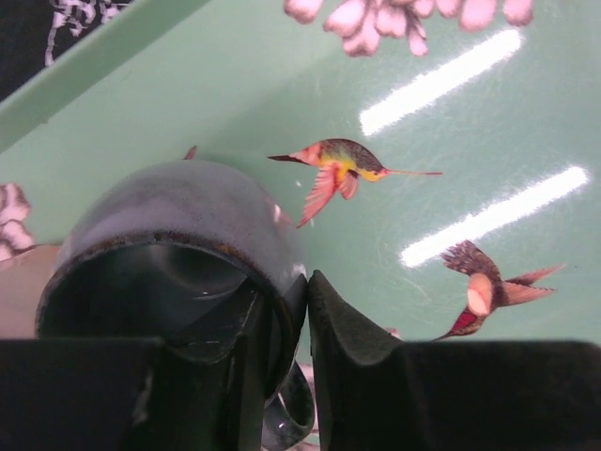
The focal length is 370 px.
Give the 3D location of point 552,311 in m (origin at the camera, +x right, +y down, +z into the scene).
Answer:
(0.138, 0.044, 0.193)

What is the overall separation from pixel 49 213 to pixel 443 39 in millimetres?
224

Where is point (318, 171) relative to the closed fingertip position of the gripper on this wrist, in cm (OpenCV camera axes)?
(1.5, -4.7, 3.6)

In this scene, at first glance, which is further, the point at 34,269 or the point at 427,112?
the point at 34,269

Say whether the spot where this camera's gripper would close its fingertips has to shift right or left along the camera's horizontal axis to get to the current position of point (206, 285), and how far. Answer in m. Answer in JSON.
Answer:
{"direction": "left", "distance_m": 0.039}

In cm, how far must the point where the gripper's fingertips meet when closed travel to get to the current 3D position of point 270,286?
3.6

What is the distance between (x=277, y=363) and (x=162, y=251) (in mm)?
76

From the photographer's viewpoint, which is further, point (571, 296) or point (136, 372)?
point (571, 296)

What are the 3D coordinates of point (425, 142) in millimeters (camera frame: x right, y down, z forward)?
(64, -41, 177)

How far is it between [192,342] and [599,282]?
0.211 metres

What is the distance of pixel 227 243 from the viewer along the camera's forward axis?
0.353 ft

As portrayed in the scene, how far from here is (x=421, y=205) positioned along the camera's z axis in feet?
0.606

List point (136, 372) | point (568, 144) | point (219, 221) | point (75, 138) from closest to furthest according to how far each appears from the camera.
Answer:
point (136, 372)
point (219, 221)
point (568, 144)
point (75, 138)

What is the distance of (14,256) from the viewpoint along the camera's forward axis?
0.215 metres

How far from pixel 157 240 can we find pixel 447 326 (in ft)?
0.541

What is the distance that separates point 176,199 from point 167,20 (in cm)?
11.0

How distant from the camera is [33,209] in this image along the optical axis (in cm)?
20.6

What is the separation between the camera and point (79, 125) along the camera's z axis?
19.1cm

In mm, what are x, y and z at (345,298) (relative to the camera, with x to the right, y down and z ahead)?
(28, 39, 202)

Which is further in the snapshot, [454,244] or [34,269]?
[34,269]

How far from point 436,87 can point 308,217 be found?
8.6cm

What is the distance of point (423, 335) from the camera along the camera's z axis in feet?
0.668

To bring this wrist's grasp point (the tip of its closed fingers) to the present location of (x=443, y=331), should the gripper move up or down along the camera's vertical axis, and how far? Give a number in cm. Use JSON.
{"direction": "down", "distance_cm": 3.8}

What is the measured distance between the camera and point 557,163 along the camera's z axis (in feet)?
0.569

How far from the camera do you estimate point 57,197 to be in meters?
0.203

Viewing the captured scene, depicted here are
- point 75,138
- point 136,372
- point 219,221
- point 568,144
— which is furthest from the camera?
point 75,138

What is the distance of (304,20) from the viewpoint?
6.61 inches
